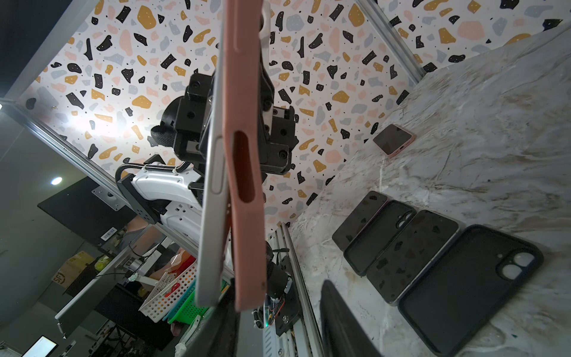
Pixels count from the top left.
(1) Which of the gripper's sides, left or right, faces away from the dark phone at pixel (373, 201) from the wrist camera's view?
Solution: left
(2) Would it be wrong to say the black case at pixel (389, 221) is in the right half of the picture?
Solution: no
